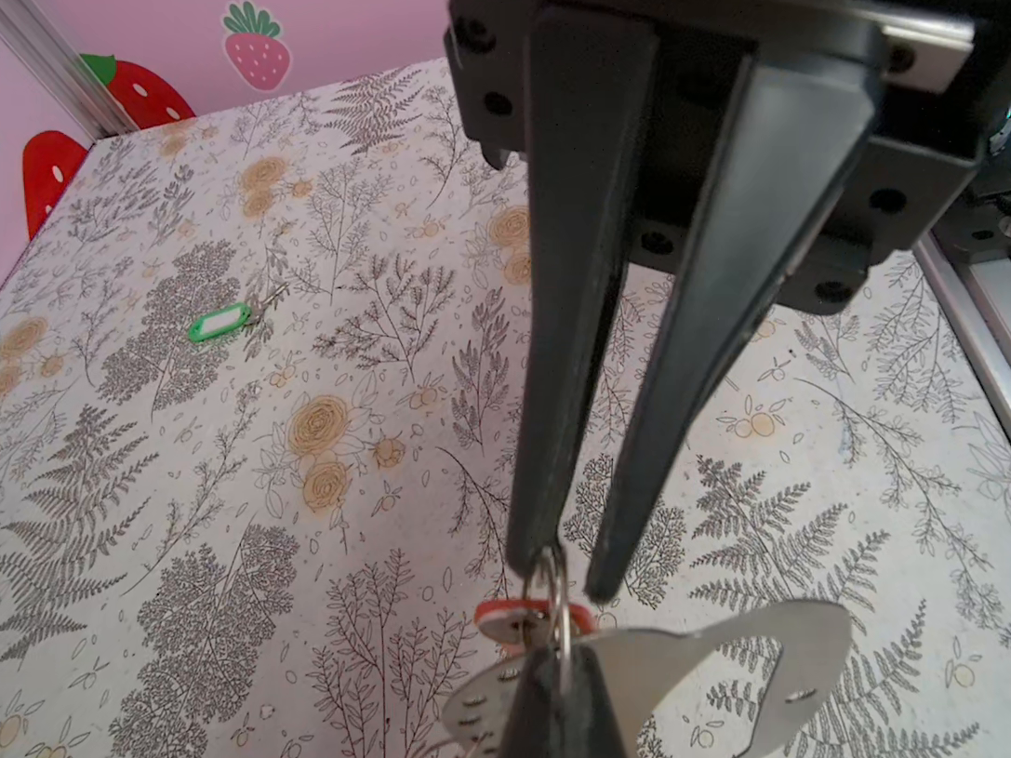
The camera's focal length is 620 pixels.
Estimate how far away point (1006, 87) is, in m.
0.10
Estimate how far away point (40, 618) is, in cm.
35.1
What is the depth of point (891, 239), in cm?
13.1
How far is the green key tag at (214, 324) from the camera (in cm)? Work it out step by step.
Real span ≈ 5.0 cm
Edge pixels: (187, 336), (250, 310)
Span in pixels = sqrt((250 - 187)^2 + (336 - 310)^2) = 68 px
Distance = focal length * real span / span in pixels = 620 * 5.0 / 68 = 45.6 cm
